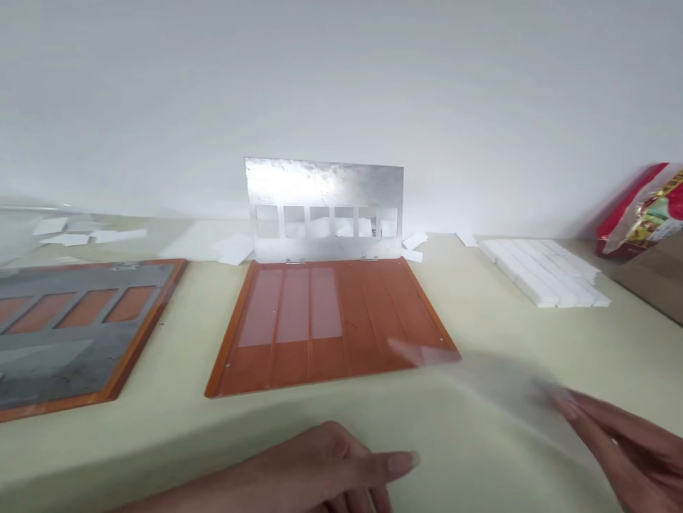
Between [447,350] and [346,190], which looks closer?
[447,350]

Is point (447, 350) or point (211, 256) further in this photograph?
point (211, 256)

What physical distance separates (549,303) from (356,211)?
44.2 cm

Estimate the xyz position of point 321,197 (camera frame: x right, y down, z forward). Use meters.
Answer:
(-0.036, -0.145, 0.423)

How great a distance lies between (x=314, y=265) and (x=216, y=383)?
0.855ft

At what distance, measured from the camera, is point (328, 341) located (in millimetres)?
315

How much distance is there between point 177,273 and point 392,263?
0.389m

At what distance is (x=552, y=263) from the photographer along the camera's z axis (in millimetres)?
466

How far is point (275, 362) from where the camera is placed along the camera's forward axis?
29.0 cm

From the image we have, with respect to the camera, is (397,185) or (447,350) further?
(397,185)

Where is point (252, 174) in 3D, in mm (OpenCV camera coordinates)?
(-150, -185, 401)

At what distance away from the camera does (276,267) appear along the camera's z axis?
0.439 meters

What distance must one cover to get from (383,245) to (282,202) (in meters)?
0.218

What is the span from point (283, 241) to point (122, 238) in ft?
1.138

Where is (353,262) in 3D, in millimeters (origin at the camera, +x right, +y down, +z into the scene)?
(25, 17, 458)

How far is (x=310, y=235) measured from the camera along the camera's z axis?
0.440 meters

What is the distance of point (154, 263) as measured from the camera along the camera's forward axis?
1.435 ft

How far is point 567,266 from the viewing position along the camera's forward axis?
18.01 inches

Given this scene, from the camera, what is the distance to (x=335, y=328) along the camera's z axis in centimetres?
33.1

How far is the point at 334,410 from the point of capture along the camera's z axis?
0.236 m

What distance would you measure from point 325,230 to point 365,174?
16.1 cm
